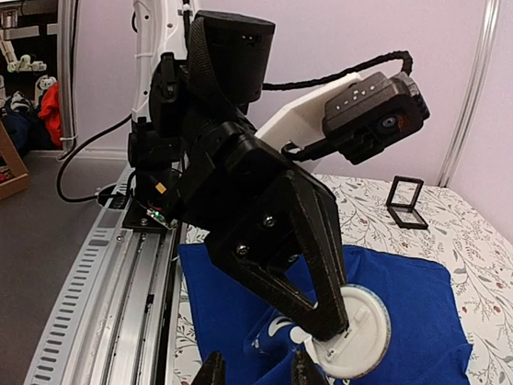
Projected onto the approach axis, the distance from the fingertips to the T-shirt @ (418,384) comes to 9.3 centimeters.
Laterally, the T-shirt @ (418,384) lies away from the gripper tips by 17.6 centimeters to the right.
